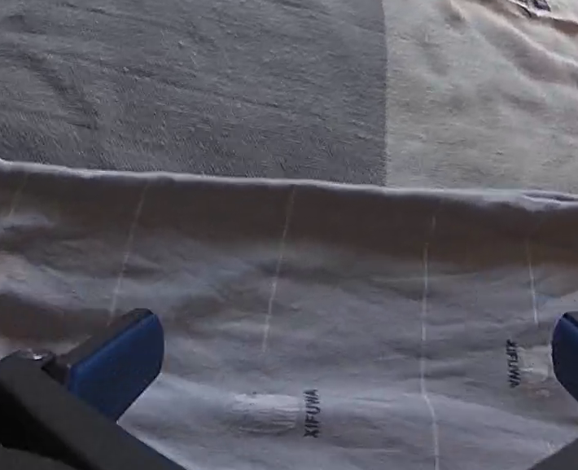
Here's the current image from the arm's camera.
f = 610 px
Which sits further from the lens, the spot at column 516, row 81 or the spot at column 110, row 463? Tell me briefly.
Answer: The spot at column 516, row 81 sits farther back.
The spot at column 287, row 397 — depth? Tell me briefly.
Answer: Its depth is about 7.4 in.
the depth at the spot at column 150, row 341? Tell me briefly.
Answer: 5.7 in, roughly.
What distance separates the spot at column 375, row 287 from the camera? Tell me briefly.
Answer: The depth is 8.5 in.
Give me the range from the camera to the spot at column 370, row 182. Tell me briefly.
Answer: The spot at column 370, row 182 sits about 9.7 in away.
